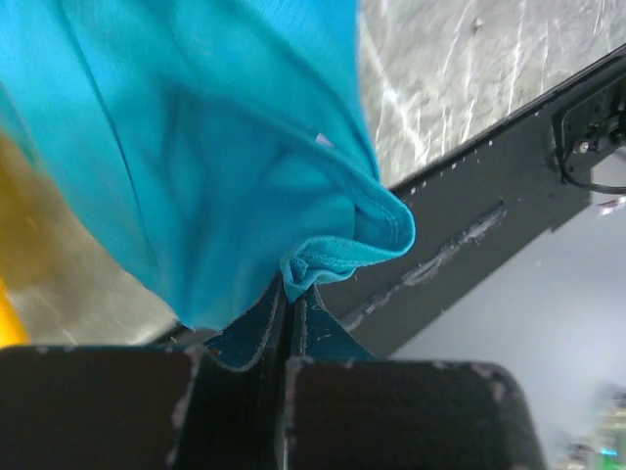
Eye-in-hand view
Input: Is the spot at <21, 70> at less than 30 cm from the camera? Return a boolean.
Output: true
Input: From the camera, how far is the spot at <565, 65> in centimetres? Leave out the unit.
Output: 32.2
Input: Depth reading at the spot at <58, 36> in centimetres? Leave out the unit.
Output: 15.6
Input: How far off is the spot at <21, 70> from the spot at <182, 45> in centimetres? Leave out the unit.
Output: 6.6
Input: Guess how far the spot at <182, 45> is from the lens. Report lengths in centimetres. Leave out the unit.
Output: 17.7
